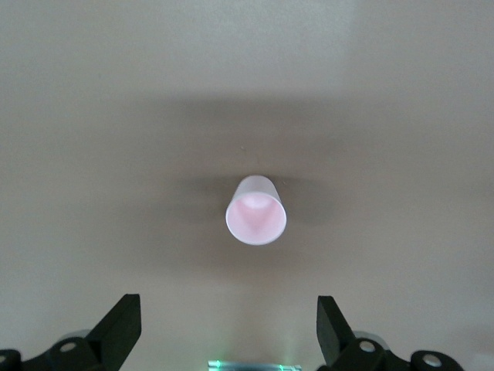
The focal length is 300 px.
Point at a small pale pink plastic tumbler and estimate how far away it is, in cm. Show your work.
Position in the image: (268, 223)
Edge pixels: (240, 182), (267, 244)
Size in the image = √((267 - 240)² + (244 - 182)²) = 68 px
Actual size ≈ 9.4 cm
Depth = focal length × actual size / size in the image = 300 × 9.4 / 68 = 41.5 cm
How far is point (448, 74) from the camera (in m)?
0.377
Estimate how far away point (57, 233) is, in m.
0.492
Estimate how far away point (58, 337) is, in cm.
60.2
